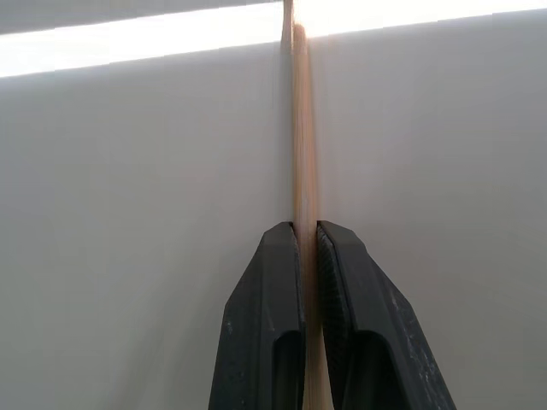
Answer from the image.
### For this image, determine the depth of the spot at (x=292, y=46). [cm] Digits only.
12.2

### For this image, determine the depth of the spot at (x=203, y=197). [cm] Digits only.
10.7

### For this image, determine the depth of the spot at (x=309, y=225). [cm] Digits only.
9.5

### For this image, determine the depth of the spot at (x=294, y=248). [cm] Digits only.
7.6

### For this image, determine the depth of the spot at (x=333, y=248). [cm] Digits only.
7.8

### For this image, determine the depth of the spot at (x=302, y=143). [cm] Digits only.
10.8

